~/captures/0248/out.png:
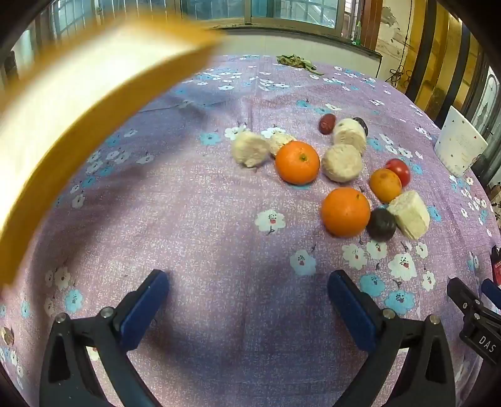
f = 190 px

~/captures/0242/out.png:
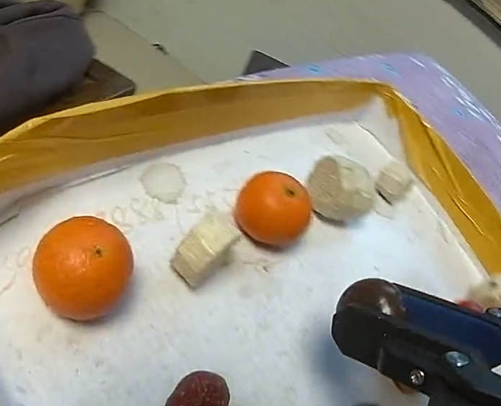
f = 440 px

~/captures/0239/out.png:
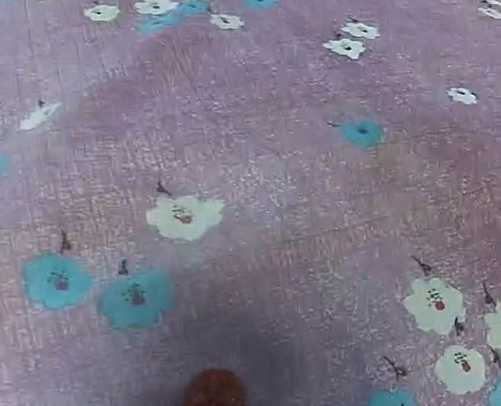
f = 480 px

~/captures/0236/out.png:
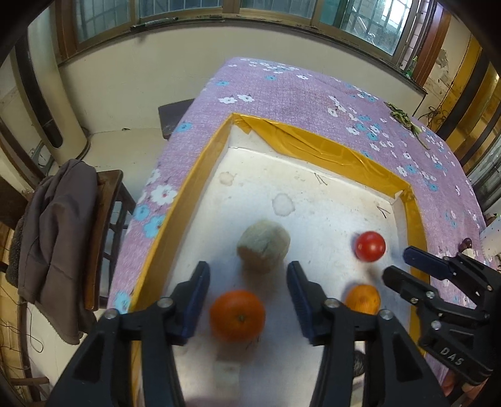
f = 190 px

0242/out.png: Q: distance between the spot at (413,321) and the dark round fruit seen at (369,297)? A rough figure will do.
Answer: 2 centimetres
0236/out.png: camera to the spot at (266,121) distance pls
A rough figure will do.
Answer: 17 centimetres
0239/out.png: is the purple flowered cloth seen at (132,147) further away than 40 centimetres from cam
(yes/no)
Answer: no
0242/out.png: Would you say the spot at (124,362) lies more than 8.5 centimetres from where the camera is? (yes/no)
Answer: yes
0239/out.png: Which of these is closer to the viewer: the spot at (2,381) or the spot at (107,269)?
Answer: the spot at (2,381)
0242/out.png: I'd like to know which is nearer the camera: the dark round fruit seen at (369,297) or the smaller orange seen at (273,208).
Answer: the dark round fruit
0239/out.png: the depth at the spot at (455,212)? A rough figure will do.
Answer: 19 centimetres
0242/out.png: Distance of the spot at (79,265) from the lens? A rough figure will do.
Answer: 13 centimetres
